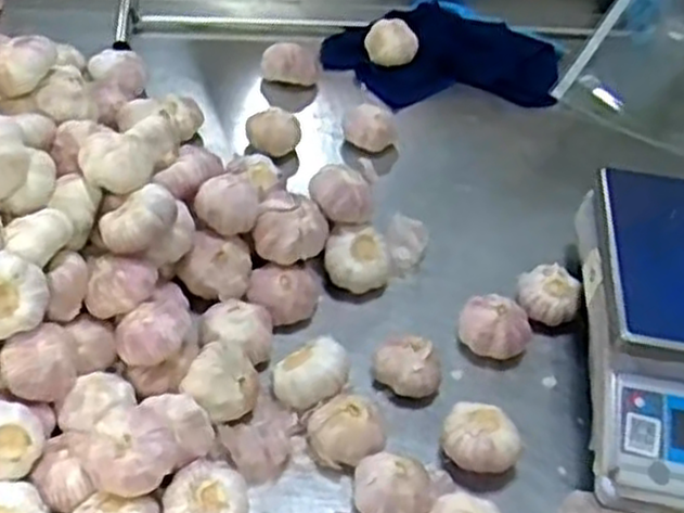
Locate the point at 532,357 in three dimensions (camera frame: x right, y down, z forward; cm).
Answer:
(16.9, 9.0, 75.3)

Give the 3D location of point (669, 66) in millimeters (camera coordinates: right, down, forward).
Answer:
(443, -256, 1165)

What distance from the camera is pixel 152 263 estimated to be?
2.244ft

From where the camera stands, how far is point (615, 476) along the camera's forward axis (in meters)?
0.60

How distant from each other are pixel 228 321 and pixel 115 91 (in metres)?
0.30

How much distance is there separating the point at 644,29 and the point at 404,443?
31.08 inches

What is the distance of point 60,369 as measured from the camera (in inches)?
23.78

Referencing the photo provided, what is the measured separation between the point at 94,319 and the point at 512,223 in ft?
1.43

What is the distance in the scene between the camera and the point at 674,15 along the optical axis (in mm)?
1177

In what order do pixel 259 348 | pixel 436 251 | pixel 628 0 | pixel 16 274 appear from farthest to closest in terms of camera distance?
pixel 628 0
pixel 436 251
pixel 259 348
pixel 16 274

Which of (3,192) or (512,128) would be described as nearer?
(3,192)

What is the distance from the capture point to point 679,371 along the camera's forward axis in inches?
24.93

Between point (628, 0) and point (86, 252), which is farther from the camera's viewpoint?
point (628, 0)

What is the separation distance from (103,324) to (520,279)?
1.260 ft

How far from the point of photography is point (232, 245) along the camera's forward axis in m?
0.73

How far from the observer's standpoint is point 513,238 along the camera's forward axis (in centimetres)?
86.0

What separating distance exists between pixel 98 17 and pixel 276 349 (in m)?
0.52

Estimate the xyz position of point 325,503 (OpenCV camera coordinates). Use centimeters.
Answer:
(-1.2, 18.1, 61.4)

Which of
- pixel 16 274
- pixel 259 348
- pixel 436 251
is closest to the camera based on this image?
pixel 16 274

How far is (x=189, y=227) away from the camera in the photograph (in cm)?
70.8

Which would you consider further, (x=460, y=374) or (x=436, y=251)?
(x=436, y=251)

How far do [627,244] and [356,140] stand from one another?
0.34m

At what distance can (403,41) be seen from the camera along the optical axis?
102.2cm
